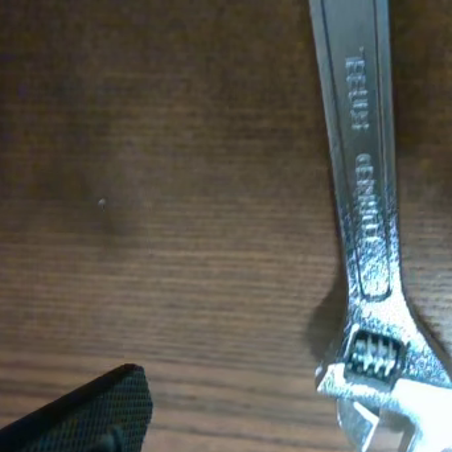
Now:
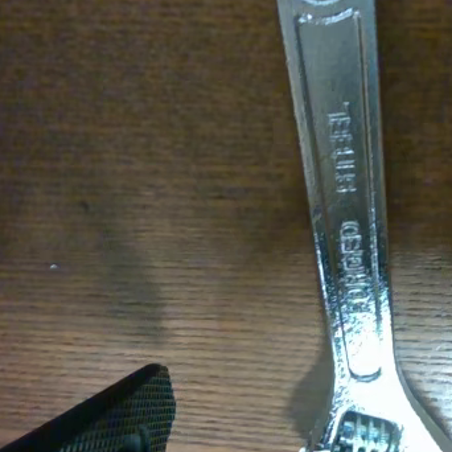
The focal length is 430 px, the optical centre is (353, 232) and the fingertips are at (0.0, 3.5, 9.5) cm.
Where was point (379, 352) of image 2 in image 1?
[388, 274]
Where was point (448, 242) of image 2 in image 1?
[449, 176]
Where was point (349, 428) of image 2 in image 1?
[361, 346]
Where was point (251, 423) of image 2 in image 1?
[273, 348]
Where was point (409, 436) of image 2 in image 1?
[414, 353]
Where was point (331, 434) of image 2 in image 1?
[344, 350]
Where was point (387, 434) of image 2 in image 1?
[395, 351]
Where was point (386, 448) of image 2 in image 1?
[393, 364]
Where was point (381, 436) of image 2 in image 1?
[389, 354]
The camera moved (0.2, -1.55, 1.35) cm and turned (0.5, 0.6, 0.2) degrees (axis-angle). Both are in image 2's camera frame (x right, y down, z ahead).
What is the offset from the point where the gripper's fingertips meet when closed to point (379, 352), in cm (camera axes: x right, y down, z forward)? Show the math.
Same point in image 1: (388, 274)
Lens distortion: small
With the camera's turn undone = (388, 274) rotated by (-0.5, -0.6, -0.2) degrees = (384, 278)
Parallax in y = 278 - 352 = -74 px
Pixels from centre = 278 - 232 = 46 px
Depth = (focal length × move down - pixels from centre × move ahead) / parallax = (430 × (-1.55) - 46 × 1.35) / (-74) = (-666.5 - 62.1) / (-74) = -728.6 / (-74) = 9.8 cm
Right of the camera = (x - centre x) × depth / focal length = (379 - 353) × 9.8 / 430 = 0.6 cm
Down from the camera = (y - centre y) × depth / focal length = (352 - 232) × 9.8 / 430 = 2.7 cm
From the fingertips = (right, down, depth) - fingertips = (0.6, 2.7, 9.8) - (0.0, 3.5, 9.5) = (0.6, -0.8, 0.3) cm
Is that point where the fingertips would close? maybe
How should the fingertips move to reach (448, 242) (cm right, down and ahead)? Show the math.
Same point in image 1: (449, 176)
Lens distortion: small
With the camera's turn undone = (449, 176) rotated by (-0.5, -0.6, -0.2) degrees = (444, 180)
Parallax in y = 180 - 242 = -62 px
Pixels from centre = 180 - 232 = -52 px
Depth = (focal length × move down - pixels from centre × move ahead) / parallax = (430 × (-1.55) - (-52) × 1.35) / (-62) = (-666.5 - (-70.2)) / (-62) = -596.3 / (-62) = 9.6 cm
Right of the camera = (x - centre x) × depth / focal length = (448 - 353) × 9.6 / 430 = 2.1 cm
Down from the camera = (y - centre y) × depth / focal length = (242 - 232) × 9.6 / 430 = 0.2 cm
From the fingertips = (right, down, depth) - fingertips = (2.1, 0.2, 9.6) - (0.0, 3.5, 9.5) = (2.1, -3.3, 0.1) cm
Is that point where the fingertips would close? no
